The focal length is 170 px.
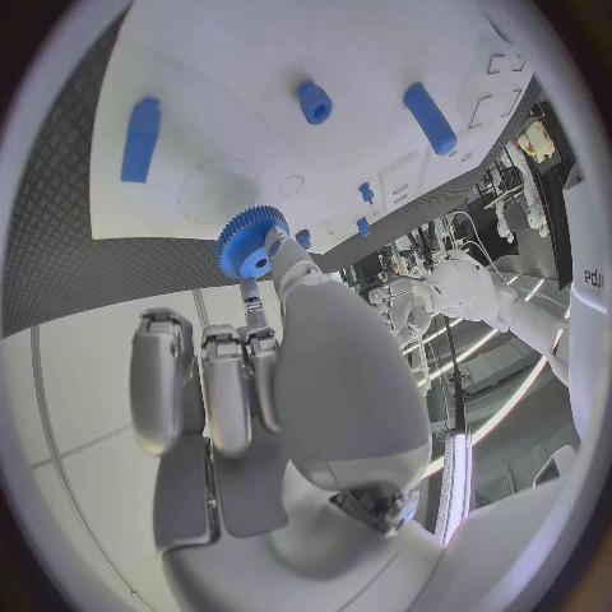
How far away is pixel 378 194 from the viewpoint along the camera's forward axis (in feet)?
0.686

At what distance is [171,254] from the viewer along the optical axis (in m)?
0.150

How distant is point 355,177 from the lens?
161 mm

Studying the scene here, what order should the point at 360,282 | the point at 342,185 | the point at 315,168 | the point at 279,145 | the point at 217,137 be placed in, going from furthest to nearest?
the point at 360,282 → the point at 342,185 → the point at 315,168 → the point at 279,145 → the point at 217,137

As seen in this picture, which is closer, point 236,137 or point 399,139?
point 236,137

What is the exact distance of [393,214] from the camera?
325mm

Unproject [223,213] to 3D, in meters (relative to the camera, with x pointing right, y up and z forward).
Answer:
(-0.068, 0.066, 0.137)

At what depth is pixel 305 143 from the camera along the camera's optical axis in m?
0.101

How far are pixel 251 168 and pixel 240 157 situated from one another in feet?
0.046

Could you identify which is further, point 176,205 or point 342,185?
point 342,185

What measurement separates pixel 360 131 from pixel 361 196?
10.9 centimetres

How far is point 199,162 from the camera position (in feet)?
0.264

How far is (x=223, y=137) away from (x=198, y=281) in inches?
7.91

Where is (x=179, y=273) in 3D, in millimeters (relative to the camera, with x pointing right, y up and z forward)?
(-156, 34, 190)

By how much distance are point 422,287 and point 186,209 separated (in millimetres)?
342

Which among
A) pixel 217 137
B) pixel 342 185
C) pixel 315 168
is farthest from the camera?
pixel 342 185

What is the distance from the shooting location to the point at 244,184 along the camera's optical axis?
0.117 meters

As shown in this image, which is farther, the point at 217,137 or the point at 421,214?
the point at 421,214

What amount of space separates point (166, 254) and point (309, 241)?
0.595 ft

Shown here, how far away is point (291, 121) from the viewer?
0.266 ft

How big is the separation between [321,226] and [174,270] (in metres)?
0.211

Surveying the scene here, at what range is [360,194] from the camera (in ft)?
0.649

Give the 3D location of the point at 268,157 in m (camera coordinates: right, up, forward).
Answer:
(-0.022, 0.084, 0.103)
